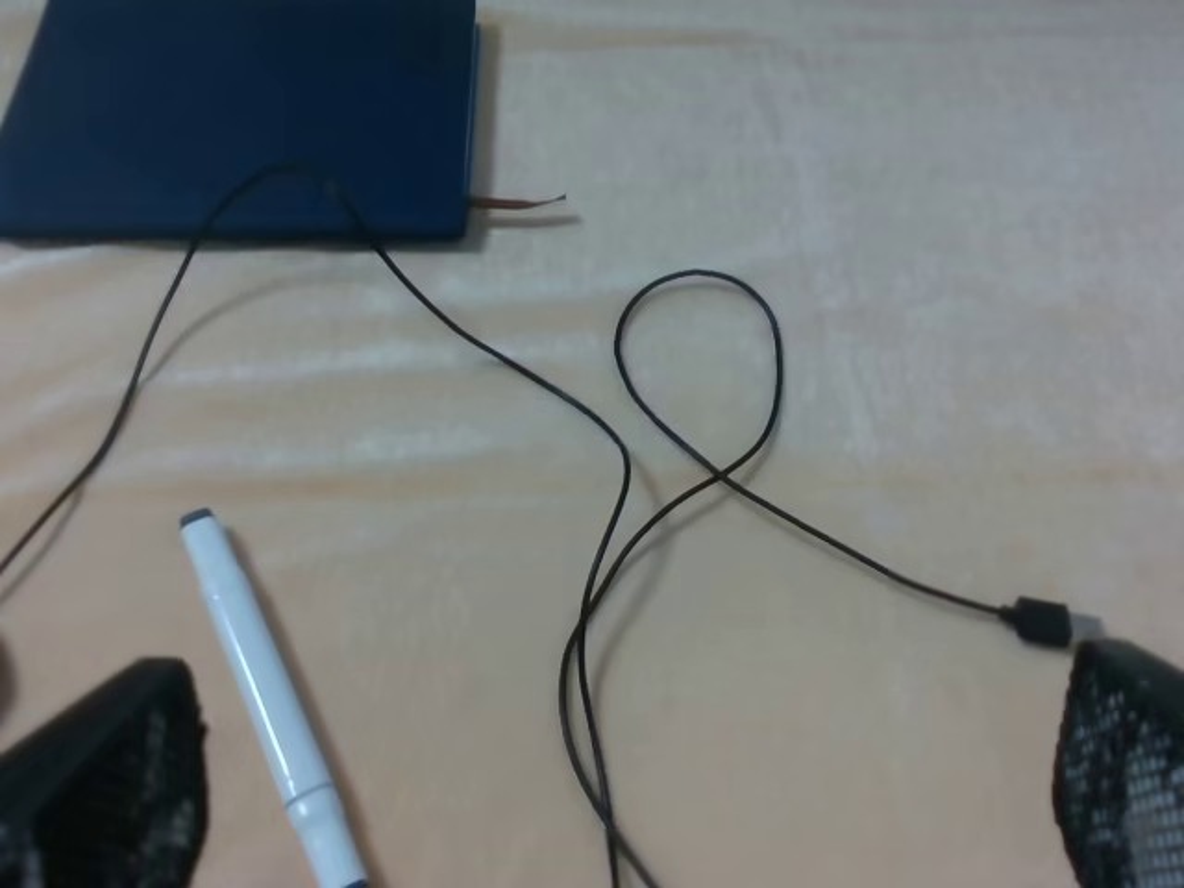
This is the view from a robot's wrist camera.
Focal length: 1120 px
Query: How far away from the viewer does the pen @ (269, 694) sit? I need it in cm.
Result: 37.4 cm
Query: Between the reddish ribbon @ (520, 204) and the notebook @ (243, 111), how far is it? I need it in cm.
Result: 13.2 cm
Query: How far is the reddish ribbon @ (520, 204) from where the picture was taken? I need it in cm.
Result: 49.6 cm
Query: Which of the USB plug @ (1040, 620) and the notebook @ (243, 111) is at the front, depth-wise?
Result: The USB plug
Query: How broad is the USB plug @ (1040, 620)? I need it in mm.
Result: 16 mm
